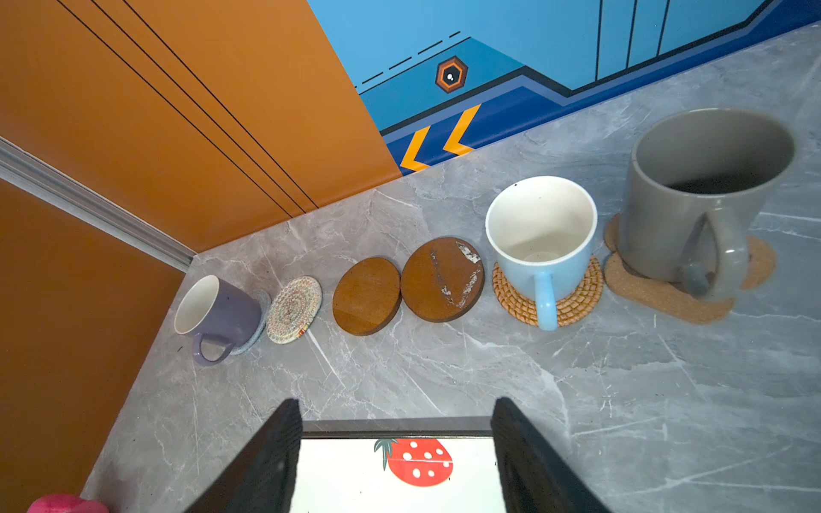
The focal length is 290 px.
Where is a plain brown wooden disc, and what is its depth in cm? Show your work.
Pixel: (366, 294)
Endpoints: (364, 260), (368, 334)
Apparent span = sqrt((368 - 364)^2 + (334 - 260)^2) = 74 px
Physical span: about 10.8 cm
Distance from the camera = focal length * physical span / apparent span = 290 * 10.8 / 74 = 42.3 cm
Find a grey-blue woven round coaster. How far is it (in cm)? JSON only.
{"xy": [261, 294], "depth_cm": 51.6}
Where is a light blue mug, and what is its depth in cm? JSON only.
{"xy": [543, 216], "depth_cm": 27.7}
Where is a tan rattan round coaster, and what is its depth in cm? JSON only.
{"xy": [574, 307], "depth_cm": 28.7}
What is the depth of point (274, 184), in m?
0.576
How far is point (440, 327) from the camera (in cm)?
34.3
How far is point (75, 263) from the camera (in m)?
0.563
